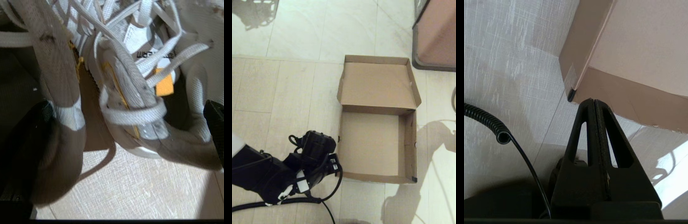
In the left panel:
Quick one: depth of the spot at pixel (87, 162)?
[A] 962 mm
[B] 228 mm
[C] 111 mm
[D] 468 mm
B
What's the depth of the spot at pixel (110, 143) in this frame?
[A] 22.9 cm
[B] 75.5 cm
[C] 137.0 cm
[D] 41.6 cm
A
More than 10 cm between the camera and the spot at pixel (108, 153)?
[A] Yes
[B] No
A
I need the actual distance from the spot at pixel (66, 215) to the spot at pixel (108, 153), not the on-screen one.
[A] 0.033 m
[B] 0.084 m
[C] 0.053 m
B
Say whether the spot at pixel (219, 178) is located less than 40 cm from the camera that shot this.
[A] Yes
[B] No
A
